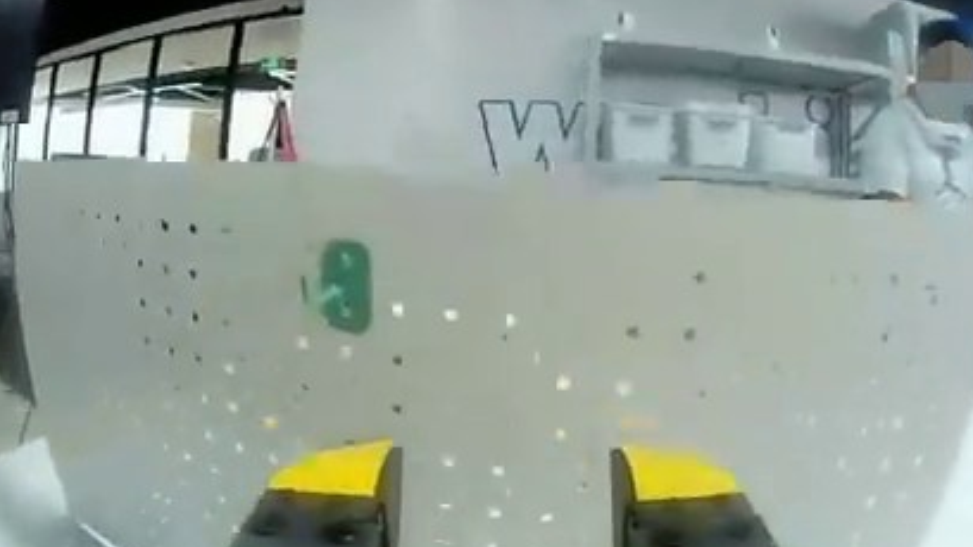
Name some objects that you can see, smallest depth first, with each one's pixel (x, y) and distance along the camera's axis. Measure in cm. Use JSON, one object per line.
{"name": "white storage bin", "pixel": [779, 146], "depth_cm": 191.5}
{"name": "white storage bin", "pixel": [714, 134], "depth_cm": 194.2}
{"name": "white storage bin", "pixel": [636, 134], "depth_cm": 199.6}
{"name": "metal shelf", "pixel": [819, 72], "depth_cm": 203.8}
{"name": "white shelving unit", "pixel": [619, 67], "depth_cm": 237.2}

